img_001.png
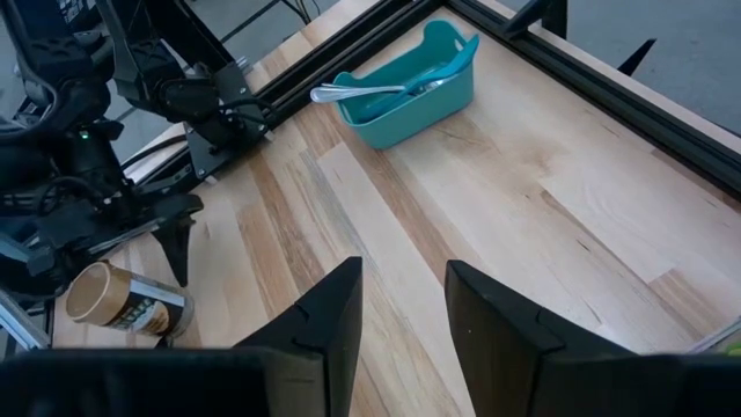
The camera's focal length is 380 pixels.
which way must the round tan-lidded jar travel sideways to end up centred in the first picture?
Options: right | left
right
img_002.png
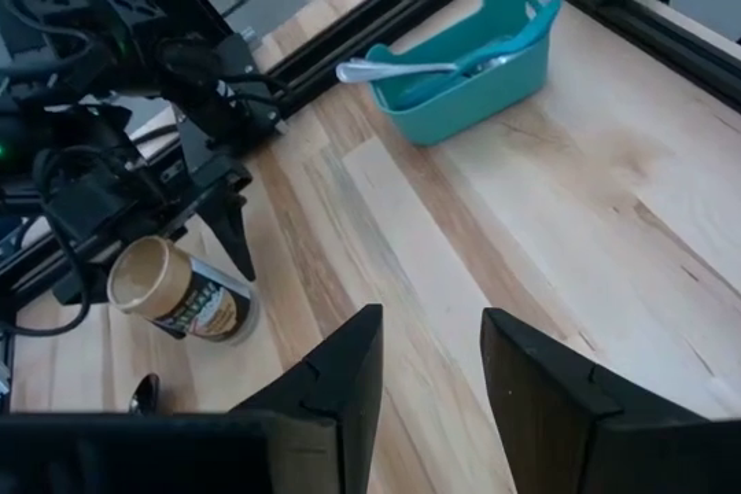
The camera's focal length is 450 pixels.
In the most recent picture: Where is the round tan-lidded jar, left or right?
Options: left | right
left
